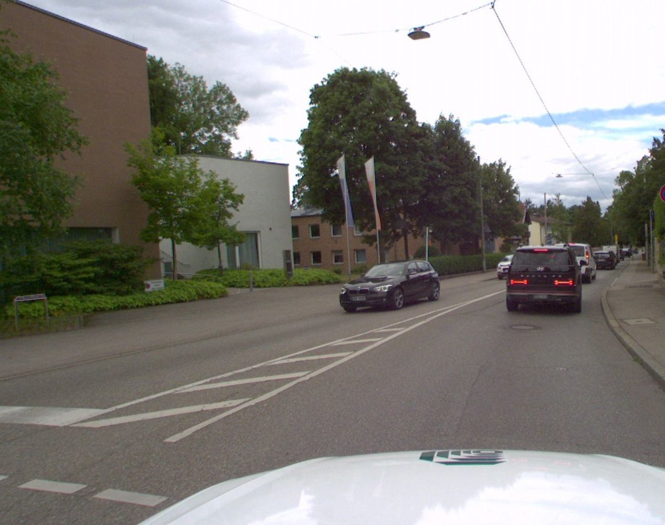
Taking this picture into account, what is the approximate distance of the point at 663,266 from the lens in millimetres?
13690

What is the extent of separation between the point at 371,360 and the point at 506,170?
46.6 meters

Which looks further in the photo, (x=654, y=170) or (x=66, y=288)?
(x=654, y=170)

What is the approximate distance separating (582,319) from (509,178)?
130 ft

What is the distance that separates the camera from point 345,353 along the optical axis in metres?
8.19

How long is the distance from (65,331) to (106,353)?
4.53 metres

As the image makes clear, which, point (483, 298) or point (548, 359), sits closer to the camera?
point (548, 359)

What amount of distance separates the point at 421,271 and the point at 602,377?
9998mm

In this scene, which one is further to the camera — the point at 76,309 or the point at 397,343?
the point at 76,309

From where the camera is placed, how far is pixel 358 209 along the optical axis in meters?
36.7

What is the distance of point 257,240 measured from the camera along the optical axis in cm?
3316

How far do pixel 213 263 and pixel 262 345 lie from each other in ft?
72.5

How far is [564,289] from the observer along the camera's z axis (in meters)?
11.0

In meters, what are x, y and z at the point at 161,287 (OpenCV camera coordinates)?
(-5.87, 0.87, 20.64)

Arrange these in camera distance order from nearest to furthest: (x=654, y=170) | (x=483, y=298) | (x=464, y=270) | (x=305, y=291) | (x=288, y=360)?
(x=288, y=360) < (x=483, y=298) < (x=305, y=291) < (x=654, y=170) < (x=464, y=270)

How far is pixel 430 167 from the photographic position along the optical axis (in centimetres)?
3416

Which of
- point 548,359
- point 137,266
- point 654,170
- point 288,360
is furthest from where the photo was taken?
point 654,170

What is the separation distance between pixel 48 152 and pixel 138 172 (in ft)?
30.2

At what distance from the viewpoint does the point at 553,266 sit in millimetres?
11158

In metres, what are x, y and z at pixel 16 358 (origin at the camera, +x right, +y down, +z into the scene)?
(-5.18, 1.62, 10.34)

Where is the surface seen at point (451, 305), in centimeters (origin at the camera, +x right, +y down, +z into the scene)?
(348, 123, 1437)

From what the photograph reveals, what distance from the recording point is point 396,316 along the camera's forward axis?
12790mm

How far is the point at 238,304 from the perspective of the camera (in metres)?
19.4
